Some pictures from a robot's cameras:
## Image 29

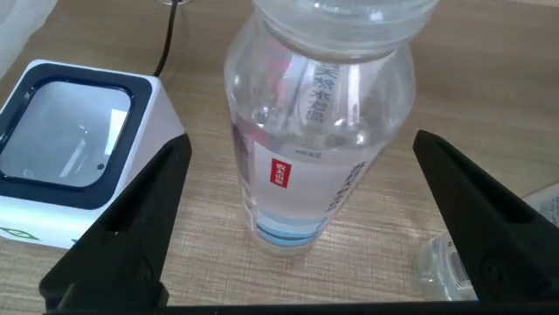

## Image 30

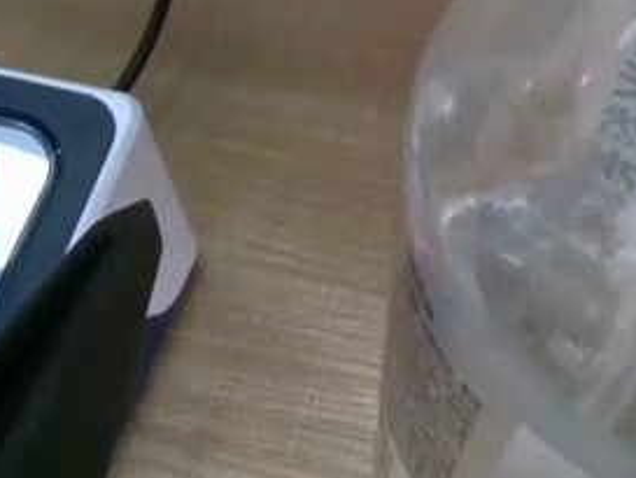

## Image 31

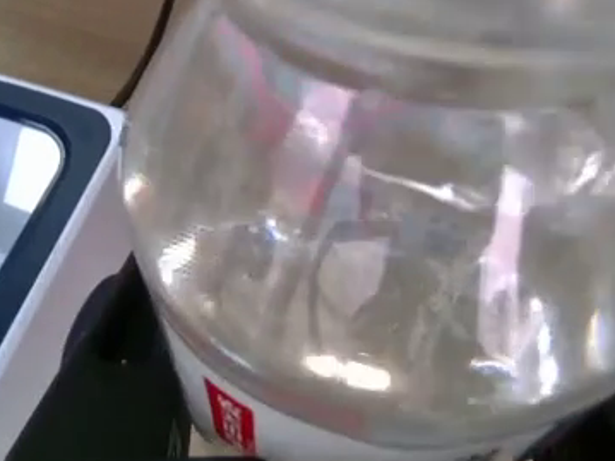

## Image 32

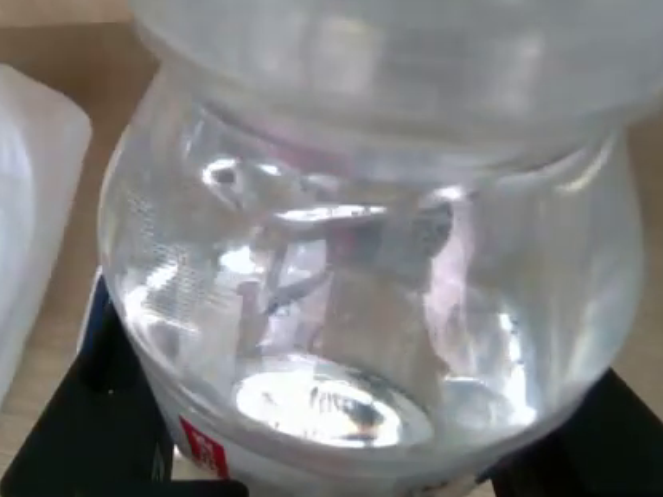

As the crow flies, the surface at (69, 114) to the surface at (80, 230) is 4 inches.
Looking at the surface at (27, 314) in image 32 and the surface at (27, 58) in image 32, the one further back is the surface at (27, 58) in image 32.
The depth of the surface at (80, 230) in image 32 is 17 inches.
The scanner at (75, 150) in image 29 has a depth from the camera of 7 inches.
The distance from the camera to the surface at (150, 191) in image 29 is 4 inches.
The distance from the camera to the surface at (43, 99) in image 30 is 7 inches.
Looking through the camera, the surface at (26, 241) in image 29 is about 8 inches away.
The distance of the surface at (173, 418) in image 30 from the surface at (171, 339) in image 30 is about 1 inch.
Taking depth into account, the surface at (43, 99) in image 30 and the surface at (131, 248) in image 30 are 4 inches apart.
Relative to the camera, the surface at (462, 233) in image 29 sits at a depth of 3 inches.
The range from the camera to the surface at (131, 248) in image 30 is 4 inches.
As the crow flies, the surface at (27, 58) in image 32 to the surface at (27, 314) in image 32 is 12 inches.
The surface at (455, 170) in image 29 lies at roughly 4 inches from the camera.
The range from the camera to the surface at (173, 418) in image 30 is 8 inches.
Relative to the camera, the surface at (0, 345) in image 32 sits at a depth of 14 inches.
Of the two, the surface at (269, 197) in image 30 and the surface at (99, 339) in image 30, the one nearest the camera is the surface at (99, 339) in image 30.
